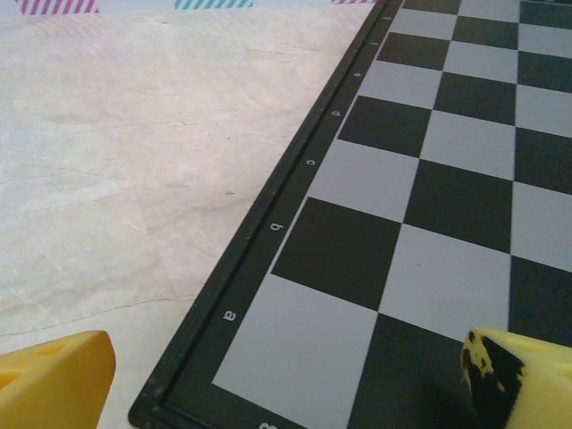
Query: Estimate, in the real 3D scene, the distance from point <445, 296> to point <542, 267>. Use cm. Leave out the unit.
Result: 3.9
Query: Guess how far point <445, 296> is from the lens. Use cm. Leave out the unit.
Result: 12.0
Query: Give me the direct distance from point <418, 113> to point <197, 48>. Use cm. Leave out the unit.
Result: 22.2
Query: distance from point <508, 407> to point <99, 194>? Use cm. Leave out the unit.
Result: 21.6
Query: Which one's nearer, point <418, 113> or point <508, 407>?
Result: point <508, 407>
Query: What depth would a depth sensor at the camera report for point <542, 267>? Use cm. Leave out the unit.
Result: 12.6
